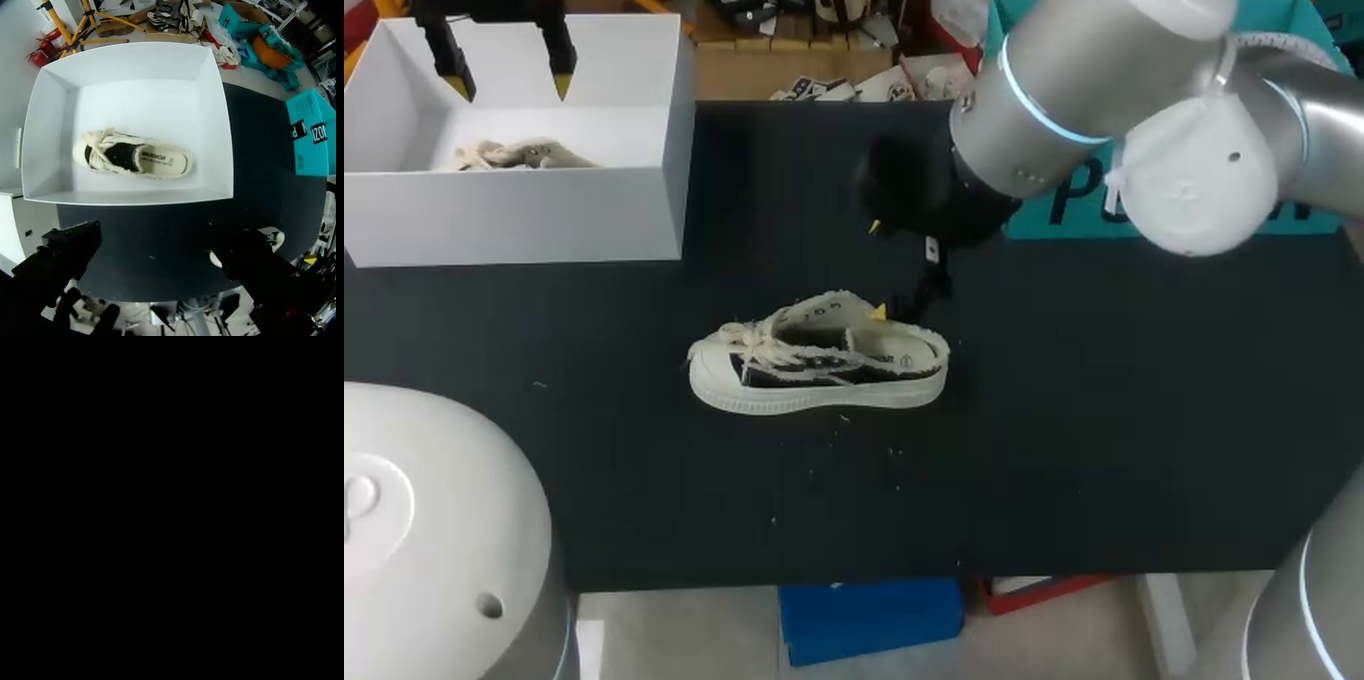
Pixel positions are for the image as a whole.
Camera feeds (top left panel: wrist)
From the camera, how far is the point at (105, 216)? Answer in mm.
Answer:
Roughly 326 millimetres.
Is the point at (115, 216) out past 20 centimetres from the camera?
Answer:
yes
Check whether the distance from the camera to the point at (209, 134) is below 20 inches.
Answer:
yes
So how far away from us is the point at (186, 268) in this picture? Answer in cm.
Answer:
Around 35 centimetres.
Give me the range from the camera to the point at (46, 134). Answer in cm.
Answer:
It's about 25 centimetres away.
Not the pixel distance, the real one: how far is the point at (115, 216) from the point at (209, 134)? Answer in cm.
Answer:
My estimate is 29 centimetres.
